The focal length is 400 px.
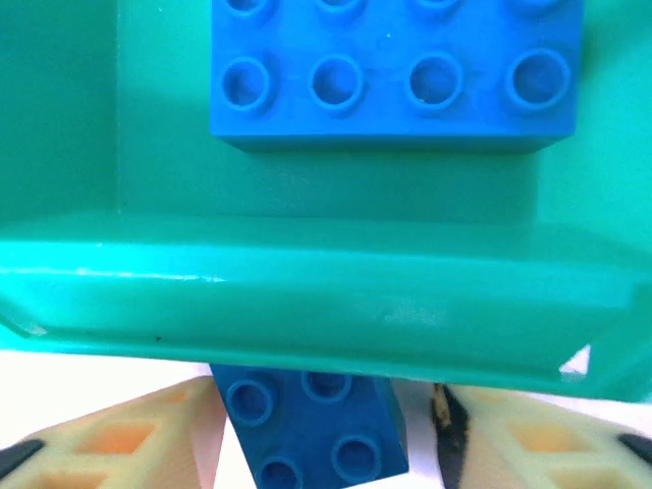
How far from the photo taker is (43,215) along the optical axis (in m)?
0.076

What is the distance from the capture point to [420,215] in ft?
0.292

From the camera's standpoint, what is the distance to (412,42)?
0.068m

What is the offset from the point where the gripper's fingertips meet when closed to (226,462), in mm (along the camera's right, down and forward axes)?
(-26, 22, 12)

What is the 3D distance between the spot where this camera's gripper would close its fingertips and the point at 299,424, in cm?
1.6

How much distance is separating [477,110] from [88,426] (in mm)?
85

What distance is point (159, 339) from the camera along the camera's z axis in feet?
0.211

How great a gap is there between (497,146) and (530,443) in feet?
0.179

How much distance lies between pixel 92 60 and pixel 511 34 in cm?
8.6

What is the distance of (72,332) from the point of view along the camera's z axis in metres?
0.065

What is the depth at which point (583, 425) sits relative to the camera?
0.216ft

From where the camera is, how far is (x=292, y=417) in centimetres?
7.8

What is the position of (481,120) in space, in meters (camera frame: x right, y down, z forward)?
(0.027, -0.021, 0.067)

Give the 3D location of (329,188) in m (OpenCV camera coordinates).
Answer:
(0.002, -0.013, 0.092)

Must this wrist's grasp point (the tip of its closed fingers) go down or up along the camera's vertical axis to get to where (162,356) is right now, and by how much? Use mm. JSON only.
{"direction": "up", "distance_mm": 17}

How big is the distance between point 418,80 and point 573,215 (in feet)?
0.132

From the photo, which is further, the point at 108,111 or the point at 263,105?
the point at 108,111

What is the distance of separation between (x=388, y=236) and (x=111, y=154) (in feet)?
0.238

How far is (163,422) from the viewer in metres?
0.069

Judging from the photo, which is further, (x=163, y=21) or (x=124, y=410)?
(x=163, y=21)

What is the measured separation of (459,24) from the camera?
0.218ft

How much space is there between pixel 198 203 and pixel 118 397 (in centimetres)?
5.9

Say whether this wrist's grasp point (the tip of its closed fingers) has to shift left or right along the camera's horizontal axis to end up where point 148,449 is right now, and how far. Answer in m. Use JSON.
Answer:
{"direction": "left", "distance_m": 0.028}

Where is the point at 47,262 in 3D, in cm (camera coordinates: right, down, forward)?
(-3.8, 0.2, 5.4)

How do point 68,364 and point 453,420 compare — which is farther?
point 68,364
